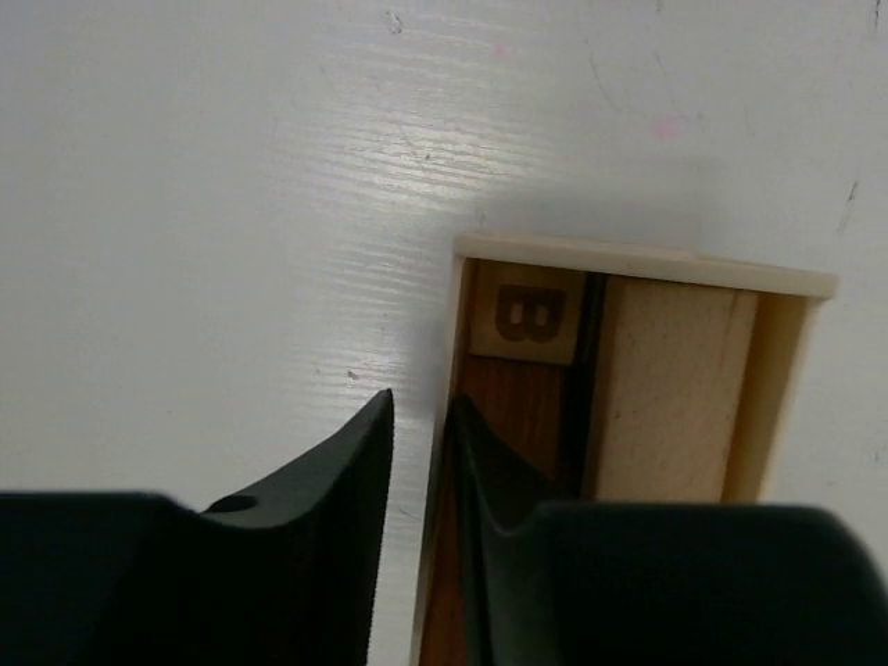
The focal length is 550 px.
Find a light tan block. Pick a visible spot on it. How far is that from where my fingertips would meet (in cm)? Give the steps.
Where the fingertips would meet: at (420, 401), depth ≈ 14.9 cm
Light tan block: at (525, 312), depth ≈ 14.1 cm
Forward = object depth - fingertip depth = 14.1 - 14.9 = -0.8 cm
Right of the fingertips ≈ 2.7 cm
Down from the fingertips ≈ -2.4 cm
Straight-line distance = sqrt(forward^2 + right^2 + down^2) = sqrt((-0.8)^2 + 2.7^2 + (-2.4)^2) = 3.7 cm
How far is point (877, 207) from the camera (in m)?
0.166
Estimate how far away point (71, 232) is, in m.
0.188
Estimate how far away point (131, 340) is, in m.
0.195
